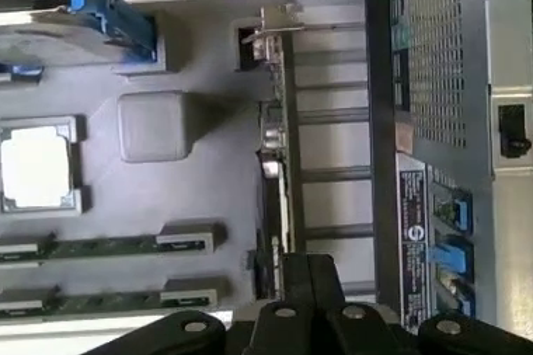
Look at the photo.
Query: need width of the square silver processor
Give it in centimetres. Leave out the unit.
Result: 4.7
